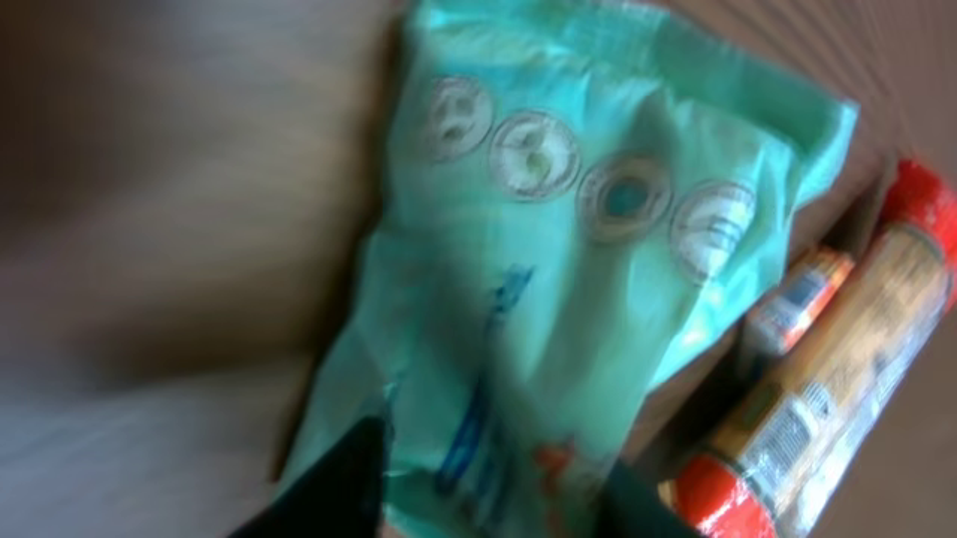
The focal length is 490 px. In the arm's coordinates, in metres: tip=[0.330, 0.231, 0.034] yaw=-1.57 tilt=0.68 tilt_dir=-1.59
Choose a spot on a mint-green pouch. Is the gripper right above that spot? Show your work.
Mint-green pouch: pixel (489, 338)
Where the gripper would land: (376, 352)
Error right in the image ≈ 0.005 m
Error up in the image ≈ 0.022 m
Image right, in the arm's axes = (cos(yaw), sin(yaw)) = (cos(-1.57), sin(-1.57)) = (0.001, -1.000)
Image up, in the arm's axes = (-sin(yaw), cos(yaw)) = (1.000, 0.001)
Move = error right × image right + error up × image up = 0.005 × (0.001, -1.000) + 0.022 × (1.000, 0.001) = (0.022, -0.005) m
Target = tip + move = (0.330, 0.231) + (0.022, -0.005) = (0.352, 0.226) m
Distance to move = √(0.022² + (-0.005)²) = 0.023 m
Lined up (within 0.02 m)? 0.023 ≥ 0.02, so no
